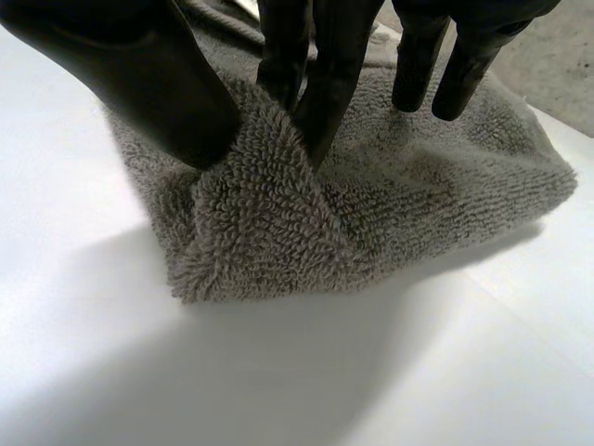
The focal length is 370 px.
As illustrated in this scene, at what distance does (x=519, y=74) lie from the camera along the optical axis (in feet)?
1.92

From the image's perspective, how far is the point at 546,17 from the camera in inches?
21.34

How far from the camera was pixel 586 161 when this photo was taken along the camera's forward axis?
46.2 cm

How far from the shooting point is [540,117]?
54.9cm

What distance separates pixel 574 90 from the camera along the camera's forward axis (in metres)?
0.54
